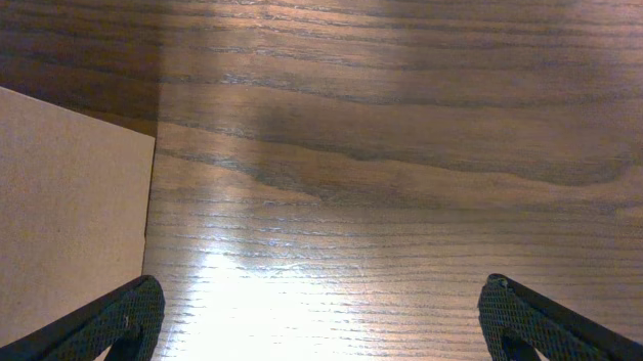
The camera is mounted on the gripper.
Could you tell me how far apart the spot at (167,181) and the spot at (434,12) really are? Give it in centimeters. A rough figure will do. 15 centimetres
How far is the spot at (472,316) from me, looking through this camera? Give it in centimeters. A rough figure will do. 15 centimetres
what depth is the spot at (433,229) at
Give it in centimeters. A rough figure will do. 15 centimetres
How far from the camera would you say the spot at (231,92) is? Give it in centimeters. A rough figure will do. 15 centimetres
